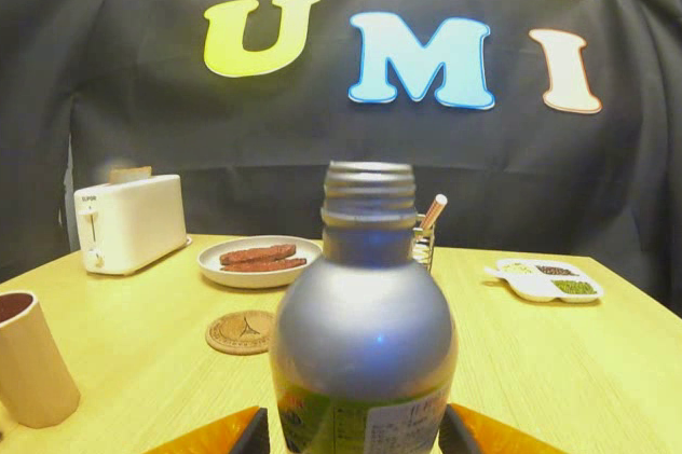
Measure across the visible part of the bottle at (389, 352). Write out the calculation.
True size ≈ 5.4 cm
Edges: (274, 331), (454, 364)
Apparent size = sqrt((454 - 274)^2 + (364 - 331)^2) = 183 px
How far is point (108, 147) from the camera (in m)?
0.808
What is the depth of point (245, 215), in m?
0.813
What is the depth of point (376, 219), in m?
0.093
